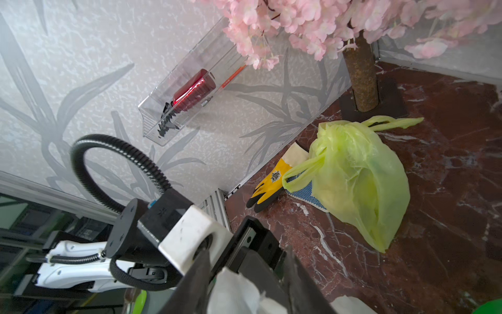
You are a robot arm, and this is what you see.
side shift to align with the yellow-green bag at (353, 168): Right: 198 mm.
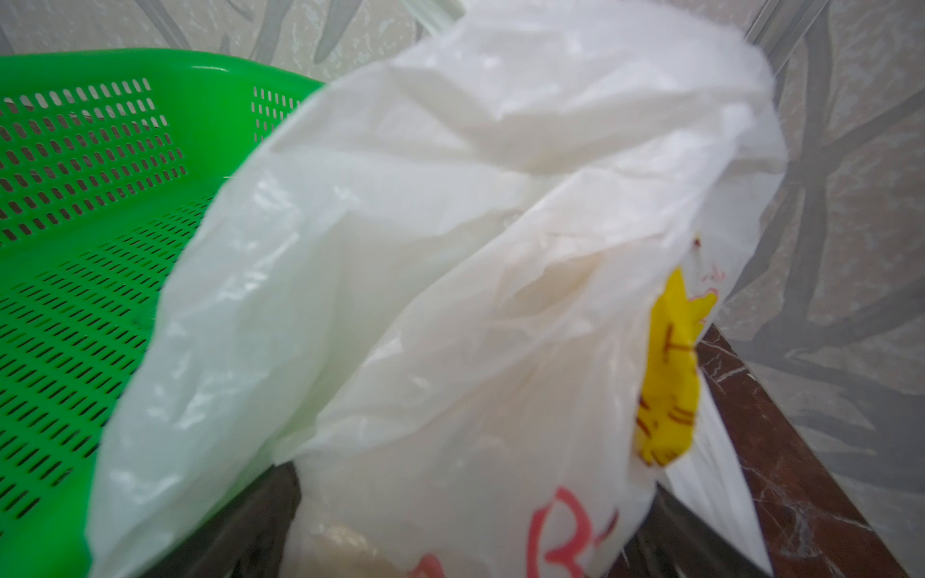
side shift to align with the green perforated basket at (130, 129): Left: 250 mm.
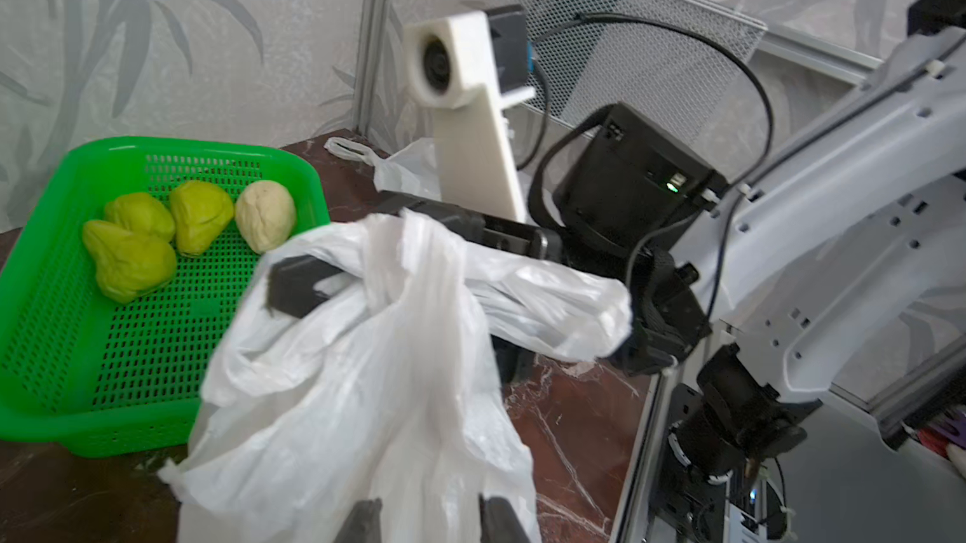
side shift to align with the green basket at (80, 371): Left: 318 mm.
